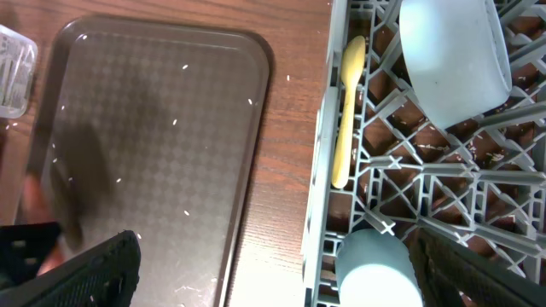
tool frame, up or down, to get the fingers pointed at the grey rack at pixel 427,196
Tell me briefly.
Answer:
The gripper should go down.
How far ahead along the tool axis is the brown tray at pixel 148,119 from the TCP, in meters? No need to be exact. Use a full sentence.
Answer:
The brown tray at pixel 148,119 lies ahead of the gripper tips, along the gripper axis, by 0.26 meters.
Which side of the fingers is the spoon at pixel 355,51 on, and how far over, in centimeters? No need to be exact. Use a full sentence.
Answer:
The left-right offset of the spoon at pixel 355,51 with respect to the end effector is 8 centimeters right.
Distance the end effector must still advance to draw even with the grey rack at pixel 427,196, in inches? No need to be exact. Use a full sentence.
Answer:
The approach depth from the fingertips to the grey rack at pixel 427,196 is about 6 inches.
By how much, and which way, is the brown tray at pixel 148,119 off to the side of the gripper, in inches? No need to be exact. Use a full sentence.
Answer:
The left/right gap between the gripper fingers and the brown tray at pixel 148,119 measures 6 inches left.
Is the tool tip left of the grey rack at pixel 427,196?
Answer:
yes
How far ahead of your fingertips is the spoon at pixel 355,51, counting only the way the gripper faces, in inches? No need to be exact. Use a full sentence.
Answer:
In the gripper's forward direction, the gap from the tips to the spoon at pixel 355,51 measures 9 inches.
